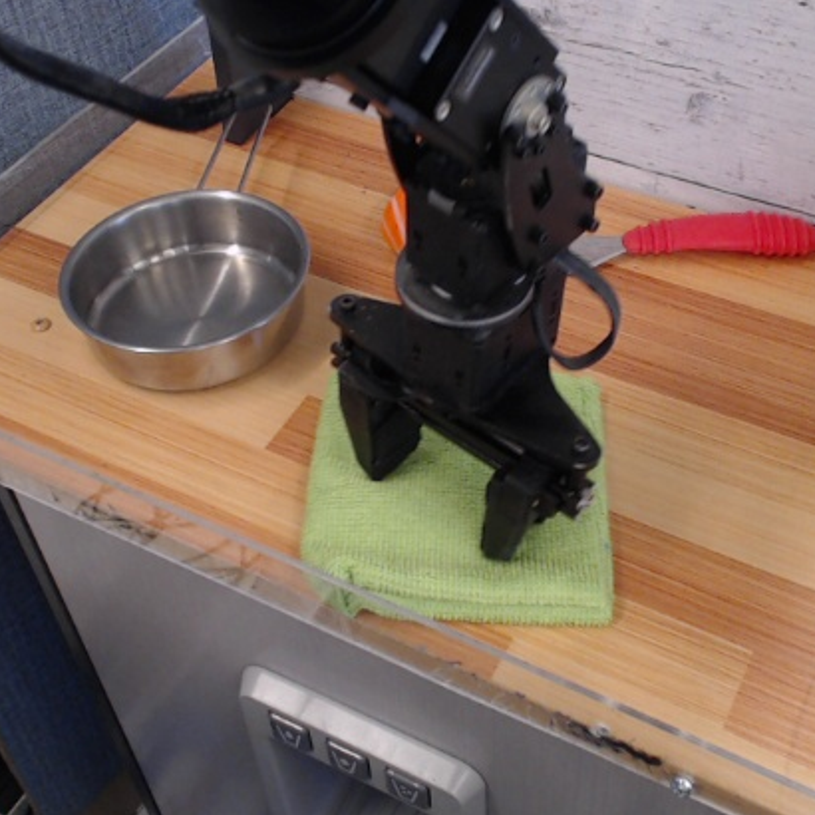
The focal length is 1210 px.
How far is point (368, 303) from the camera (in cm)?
39.6
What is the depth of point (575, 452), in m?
0.36
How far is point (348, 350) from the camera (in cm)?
40.6
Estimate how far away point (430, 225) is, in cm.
32.4
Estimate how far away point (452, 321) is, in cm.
33.1
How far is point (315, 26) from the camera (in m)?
0.22
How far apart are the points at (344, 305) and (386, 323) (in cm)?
1.6
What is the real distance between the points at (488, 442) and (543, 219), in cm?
9.2
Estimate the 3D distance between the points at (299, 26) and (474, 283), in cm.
12.0
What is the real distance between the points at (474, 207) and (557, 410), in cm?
8.4
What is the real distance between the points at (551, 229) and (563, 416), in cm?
6.8
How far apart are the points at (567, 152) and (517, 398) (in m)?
0.09
